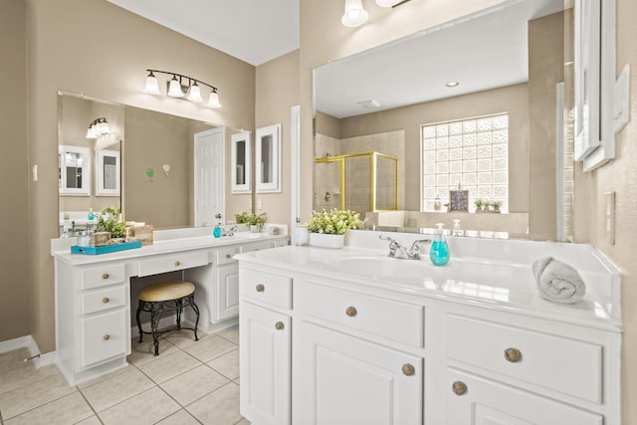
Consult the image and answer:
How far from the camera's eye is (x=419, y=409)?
1.03 m

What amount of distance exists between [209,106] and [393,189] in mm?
2349

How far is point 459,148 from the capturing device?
5.08ft

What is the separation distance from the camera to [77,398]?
1.86 m

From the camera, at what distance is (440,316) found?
3.24 feet

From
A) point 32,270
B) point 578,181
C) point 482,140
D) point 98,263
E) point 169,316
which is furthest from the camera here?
point 169,316

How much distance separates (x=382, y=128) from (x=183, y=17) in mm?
2242

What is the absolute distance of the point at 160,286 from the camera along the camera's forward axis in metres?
2.58

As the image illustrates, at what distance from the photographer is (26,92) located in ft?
7.98

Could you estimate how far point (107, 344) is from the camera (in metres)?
2.08

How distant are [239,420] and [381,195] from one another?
1522 mm

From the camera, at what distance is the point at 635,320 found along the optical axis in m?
0.61

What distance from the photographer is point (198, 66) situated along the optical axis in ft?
10.2

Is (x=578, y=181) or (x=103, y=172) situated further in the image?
(x=103, y=172)

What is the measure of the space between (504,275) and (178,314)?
264 cm

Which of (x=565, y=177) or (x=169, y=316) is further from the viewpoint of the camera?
(x=169, y=316)

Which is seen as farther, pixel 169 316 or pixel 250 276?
pixel 169 316

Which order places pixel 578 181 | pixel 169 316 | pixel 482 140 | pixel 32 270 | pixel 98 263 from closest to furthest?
pixel 578 181 < pixel 482 140 < pixel 98 263 < pixel 32 270 < pixel 169 316

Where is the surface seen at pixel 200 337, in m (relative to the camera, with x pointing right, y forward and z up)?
(-1.07, 2.72, -1.14)

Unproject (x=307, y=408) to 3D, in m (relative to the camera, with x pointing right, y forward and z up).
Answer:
(-0.05, 1.34, -0.88)

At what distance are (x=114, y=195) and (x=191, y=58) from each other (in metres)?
1.59

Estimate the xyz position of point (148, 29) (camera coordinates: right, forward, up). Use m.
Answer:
(-1.55, 2.73, 1.67)

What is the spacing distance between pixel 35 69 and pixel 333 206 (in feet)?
7.90
